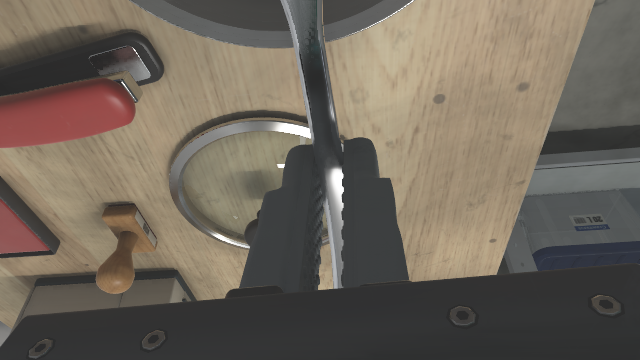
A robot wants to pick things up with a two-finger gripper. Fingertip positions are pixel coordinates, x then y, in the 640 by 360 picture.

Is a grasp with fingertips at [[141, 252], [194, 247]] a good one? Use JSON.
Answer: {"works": false, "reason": "misses"}

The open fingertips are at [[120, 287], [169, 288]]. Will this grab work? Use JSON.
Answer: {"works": false, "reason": "misses"}

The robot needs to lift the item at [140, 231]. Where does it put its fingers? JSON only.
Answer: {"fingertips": [[96, 263], [147, 259]]}

